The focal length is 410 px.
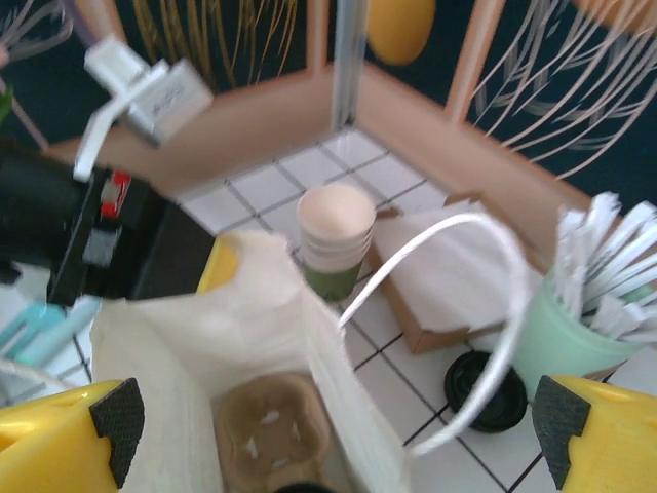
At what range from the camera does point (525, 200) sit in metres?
0.638

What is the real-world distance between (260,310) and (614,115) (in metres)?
0.486

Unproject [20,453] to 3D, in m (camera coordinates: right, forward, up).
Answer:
(-0.047, 0.061, -0.031)

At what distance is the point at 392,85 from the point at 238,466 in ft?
2.204

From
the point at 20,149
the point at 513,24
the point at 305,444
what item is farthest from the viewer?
the point at 513,24

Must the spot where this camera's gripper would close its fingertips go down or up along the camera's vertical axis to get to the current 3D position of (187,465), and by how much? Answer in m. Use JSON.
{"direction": "down", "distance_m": 0.127}

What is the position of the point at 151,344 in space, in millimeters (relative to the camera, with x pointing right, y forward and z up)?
(-121, 276, -64)

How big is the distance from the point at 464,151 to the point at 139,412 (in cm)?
69.1

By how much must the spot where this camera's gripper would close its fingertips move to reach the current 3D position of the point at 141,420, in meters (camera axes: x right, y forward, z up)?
(-0.046, 0.001, -0.005)

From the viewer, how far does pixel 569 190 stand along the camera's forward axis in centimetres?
57.4

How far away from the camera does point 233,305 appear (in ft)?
0.980

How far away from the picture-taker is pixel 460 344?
0.525m

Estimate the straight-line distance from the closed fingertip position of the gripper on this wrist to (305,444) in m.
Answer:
0.372

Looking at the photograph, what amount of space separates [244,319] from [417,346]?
0.256m

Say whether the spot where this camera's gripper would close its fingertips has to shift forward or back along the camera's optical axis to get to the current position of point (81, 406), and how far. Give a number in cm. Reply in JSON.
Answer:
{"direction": "back", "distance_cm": 1.7}

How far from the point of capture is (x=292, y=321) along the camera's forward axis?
13.46 inches

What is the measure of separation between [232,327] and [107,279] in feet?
0.410

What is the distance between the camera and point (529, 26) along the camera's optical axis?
1.712 feet

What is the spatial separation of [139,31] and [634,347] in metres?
0.697

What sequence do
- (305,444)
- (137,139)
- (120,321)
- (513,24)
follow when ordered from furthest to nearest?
(137,139), (513,24), (305,444), (120,321)

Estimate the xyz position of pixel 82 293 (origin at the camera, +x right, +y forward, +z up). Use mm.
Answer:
(-122, 200, -21)

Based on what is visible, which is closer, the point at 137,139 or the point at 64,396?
the point at 64,396

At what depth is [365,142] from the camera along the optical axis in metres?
0.812

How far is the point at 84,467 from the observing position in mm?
74

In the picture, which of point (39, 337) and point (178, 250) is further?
point (39, 337)

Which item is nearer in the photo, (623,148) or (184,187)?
(623,148)

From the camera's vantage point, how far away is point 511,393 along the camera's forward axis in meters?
0.458
